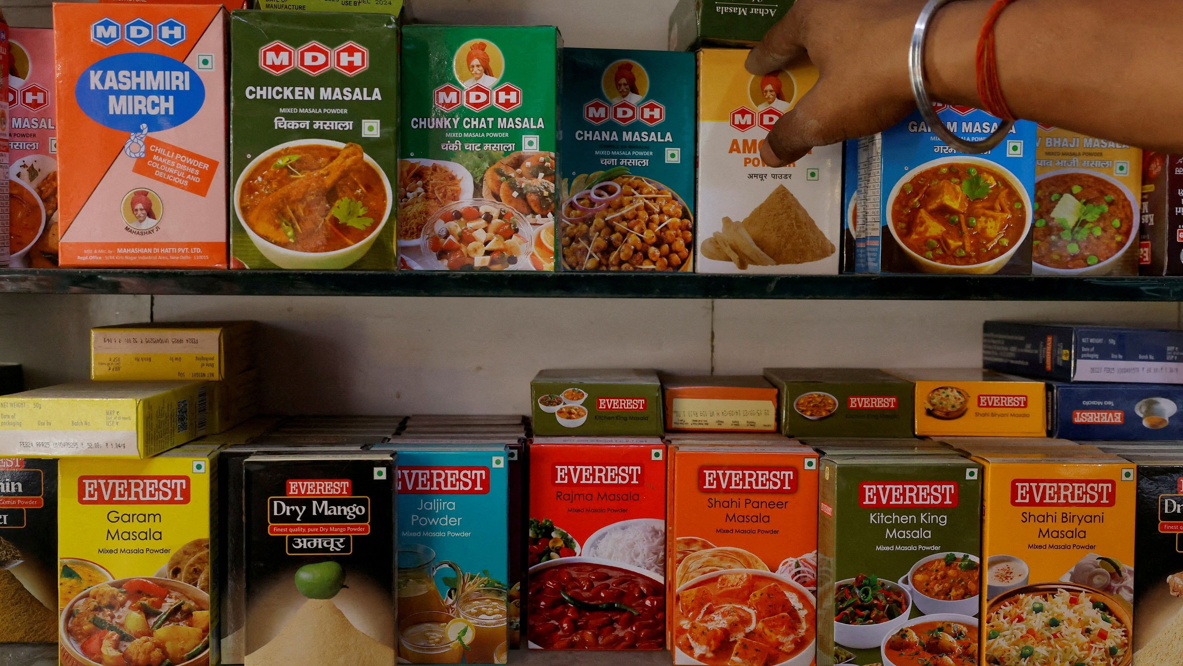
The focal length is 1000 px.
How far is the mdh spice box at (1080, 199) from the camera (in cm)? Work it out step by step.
Opposite edges: (1087, 135), (1087, 275)
Actual size ~ 8.3 cm
Size in the image = 275 - 135 = 140 px
Depth = focal length * actual size / size in the image = 1000 * 8.3 / 140 = 59.3 cm
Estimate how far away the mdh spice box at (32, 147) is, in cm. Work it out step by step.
Opposite edges: (33, 28), (32, 266)
Actual size ~ 13.1 cm
Size in the image = sqrt((33 - 32)**2 + (266 - 28)**2) = 238 px
Depth = focal length * actual size / size in the image = 1000 * 13.1 / 238 = 55.0 cm
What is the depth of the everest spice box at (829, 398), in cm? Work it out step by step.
Opposite edges: (777, 402), (913, 402)
Actual size ~ 8.4 cm
Size in the image = 913 - 777 = 136 px
Depth = focal length * actual size / size in the image = 1000 * 8.4 / 136 = 61.8 cm
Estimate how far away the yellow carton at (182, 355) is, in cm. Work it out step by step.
Opposite edges: (91, 350), (254, 350)
Actual size ~ 9.8 cm
Size in the image = 254 - 91 = 163 px
Depth = focal length * actual size / size in the image = 1000 * 9.8 / 163 = 60.1 cm
